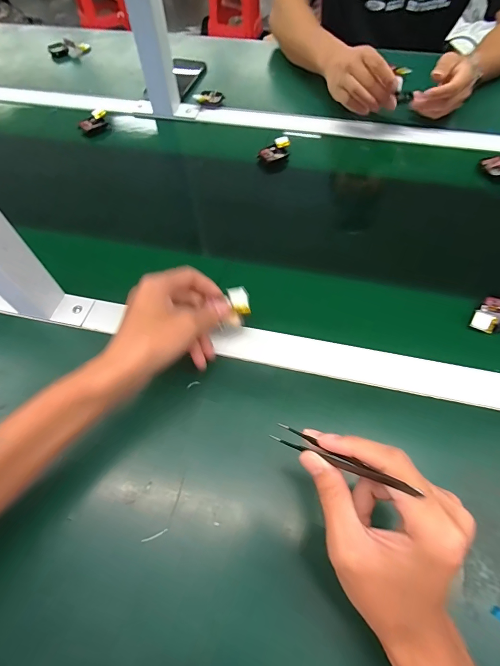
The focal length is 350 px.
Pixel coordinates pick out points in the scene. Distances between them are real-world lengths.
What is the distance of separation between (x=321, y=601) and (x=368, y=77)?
0.655 meters

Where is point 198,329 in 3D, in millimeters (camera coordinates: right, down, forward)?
(-52, -4, 347)

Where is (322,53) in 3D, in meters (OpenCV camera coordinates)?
(0.124, -0.477, 0.595)

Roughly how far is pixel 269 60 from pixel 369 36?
9.33 inches

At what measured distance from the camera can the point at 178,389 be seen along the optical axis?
14.19 inches

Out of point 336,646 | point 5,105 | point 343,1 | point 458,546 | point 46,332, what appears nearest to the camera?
point 458,546

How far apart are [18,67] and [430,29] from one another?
908 millimetres

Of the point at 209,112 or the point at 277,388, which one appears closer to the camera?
the point at 277,388

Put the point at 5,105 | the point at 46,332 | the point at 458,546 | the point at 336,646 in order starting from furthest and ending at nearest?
the point at 5,105 > the point at 46,332 > the point at 336,646 > the point at 458,546

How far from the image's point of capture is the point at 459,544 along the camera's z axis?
190mm

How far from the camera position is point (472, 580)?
0.906 feet

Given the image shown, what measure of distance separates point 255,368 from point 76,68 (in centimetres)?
82.0

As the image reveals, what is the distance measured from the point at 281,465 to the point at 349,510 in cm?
10.4

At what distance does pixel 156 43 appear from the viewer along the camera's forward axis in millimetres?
534

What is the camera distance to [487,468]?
316 mm

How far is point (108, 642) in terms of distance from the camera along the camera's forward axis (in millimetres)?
260

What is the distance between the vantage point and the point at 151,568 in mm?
286

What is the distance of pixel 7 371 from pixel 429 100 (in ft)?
2.289

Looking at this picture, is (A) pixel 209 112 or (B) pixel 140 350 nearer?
(B) pixel 140 350

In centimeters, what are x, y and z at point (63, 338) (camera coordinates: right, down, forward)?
(-21.6, 0.6, 40.4)

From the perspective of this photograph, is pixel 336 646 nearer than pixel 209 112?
Yes

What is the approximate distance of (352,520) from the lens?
22.1 cm

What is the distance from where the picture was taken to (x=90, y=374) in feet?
0.898
